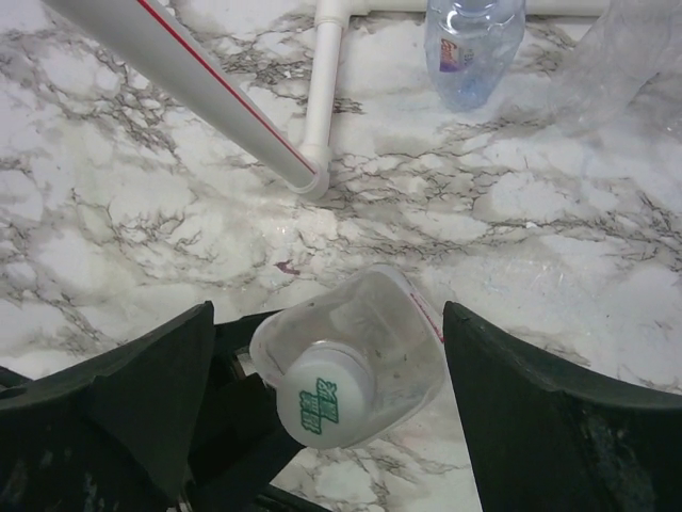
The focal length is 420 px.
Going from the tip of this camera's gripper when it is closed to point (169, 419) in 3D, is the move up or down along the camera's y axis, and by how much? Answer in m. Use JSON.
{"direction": "down", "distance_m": 0.023}

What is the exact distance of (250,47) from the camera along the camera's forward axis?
0.438 meters

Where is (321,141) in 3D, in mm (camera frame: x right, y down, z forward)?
(-21, -109, 388)

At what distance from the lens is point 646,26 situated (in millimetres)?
238

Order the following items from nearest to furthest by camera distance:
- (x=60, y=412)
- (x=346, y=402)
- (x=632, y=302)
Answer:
(x=60, y=412) < (x=346, y=402) < (x=632, y=302)

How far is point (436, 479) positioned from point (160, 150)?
43.4cm

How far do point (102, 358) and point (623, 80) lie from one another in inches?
13.92

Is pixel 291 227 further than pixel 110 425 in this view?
Yes

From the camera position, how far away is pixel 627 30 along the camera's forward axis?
0.825ft

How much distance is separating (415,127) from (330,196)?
105 millimetres

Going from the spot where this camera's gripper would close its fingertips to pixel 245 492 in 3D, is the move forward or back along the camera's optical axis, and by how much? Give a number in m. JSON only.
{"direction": "forward", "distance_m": 0.056}

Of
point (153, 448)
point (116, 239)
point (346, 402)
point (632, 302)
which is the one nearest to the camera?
point (153, 448)

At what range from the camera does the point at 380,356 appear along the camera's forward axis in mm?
163

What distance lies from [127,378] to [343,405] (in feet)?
0.211

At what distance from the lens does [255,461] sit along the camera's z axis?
21.5 centimetres

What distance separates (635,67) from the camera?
0.272 m

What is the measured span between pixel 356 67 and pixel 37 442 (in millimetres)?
418

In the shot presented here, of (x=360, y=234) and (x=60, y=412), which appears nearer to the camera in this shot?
(x=60, y=412)

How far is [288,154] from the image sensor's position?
29.4cm

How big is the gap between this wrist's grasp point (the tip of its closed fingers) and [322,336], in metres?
0.018

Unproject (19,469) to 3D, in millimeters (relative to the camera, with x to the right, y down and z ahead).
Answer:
(-48, 31, 61)

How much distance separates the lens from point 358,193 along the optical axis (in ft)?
1.335

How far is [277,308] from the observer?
417 millimetres

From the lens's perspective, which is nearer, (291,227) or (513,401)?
(513,401)

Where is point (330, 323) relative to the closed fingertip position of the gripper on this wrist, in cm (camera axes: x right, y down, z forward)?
(0.1, 0.6, 1.7)

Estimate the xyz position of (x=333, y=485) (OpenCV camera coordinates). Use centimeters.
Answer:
(-1.1, 21.7, 39.6)

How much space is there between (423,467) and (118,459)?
35.2 cm
